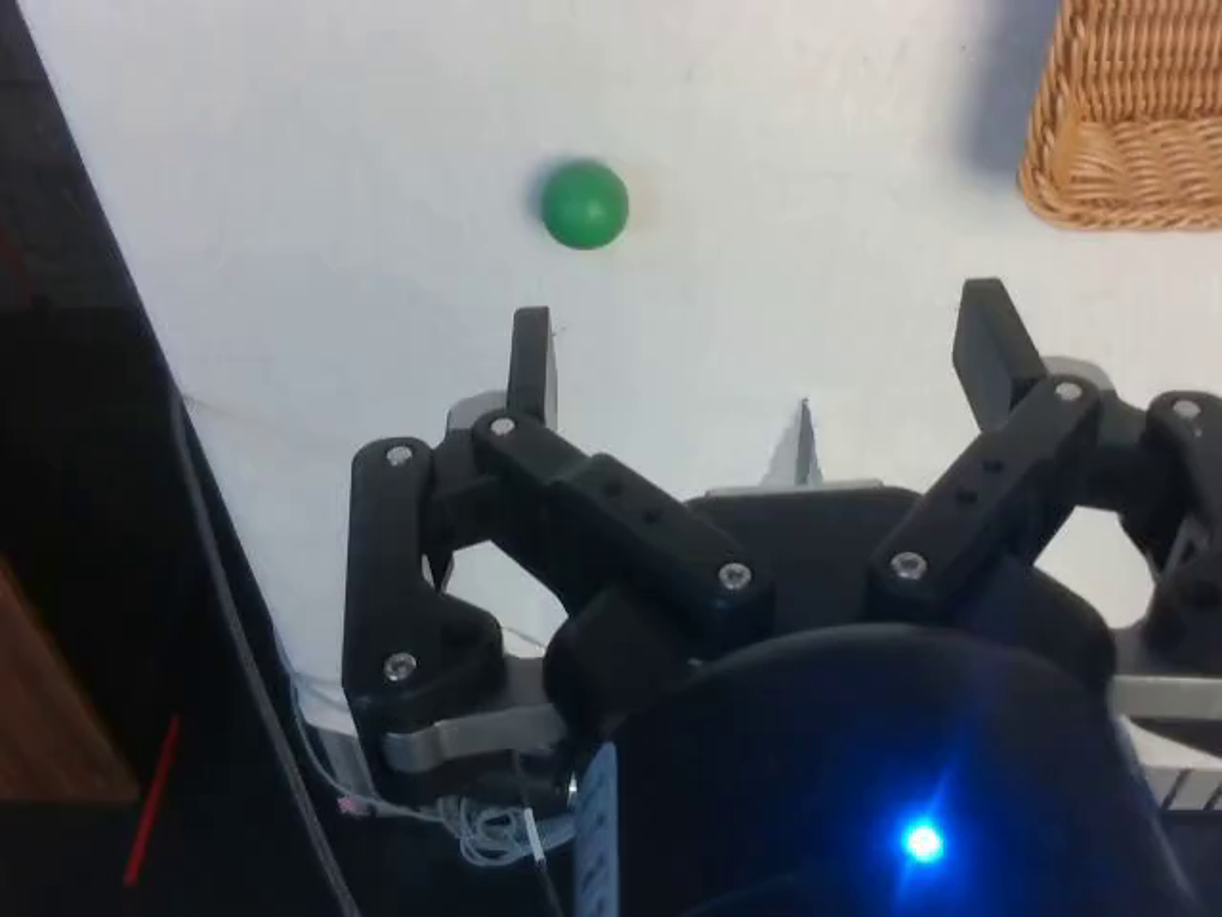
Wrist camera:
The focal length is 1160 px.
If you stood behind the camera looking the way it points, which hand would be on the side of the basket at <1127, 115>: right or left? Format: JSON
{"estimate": "right"}
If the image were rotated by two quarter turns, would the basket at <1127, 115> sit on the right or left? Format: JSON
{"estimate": "left"}
